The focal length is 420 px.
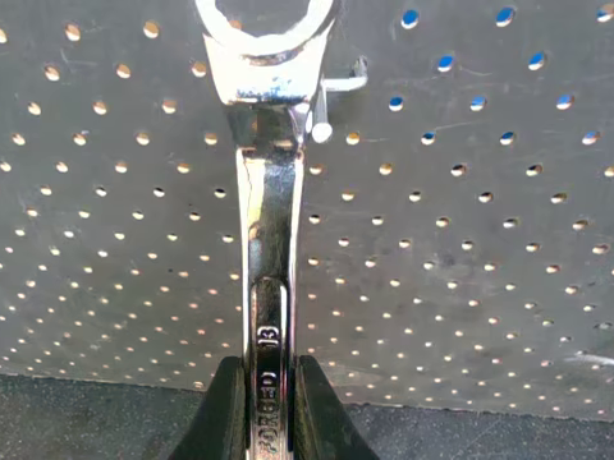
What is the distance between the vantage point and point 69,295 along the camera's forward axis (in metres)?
0.222

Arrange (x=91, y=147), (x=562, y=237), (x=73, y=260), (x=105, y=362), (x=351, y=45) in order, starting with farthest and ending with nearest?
(x=105, y=362) → (x=73, y=260) → (x=562, y=237) → (x=91, y=147) → (x=351, y=45)

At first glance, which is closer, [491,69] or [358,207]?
[491,69]

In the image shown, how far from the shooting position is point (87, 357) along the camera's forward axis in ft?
0.886

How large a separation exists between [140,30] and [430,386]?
25.5 cm

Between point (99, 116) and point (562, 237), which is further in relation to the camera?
point (562, 237)

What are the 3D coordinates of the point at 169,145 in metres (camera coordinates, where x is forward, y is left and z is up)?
(0.153, 0.052, 0.032)

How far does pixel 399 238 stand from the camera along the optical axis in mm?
184

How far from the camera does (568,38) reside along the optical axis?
127mm

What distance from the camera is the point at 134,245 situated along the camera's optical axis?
0.192m

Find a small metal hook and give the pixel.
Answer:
[321,132]

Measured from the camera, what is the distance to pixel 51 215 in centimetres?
17.9

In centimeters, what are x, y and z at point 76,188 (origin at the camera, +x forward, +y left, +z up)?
(16.8, 9.9, 1.8)

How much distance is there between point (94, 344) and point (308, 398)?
0.231 m

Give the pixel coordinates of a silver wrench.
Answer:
(270, 257)

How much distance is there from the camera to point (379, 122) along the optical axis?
0.482ft

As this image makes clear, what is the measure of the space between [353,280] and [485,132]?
0.089m

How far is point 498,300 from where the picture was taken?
21.0cm

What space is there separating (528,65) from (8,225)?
0.222 m

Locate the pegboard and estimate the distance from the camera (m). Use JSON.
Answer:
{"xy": [523, 230], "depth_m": 0.178}
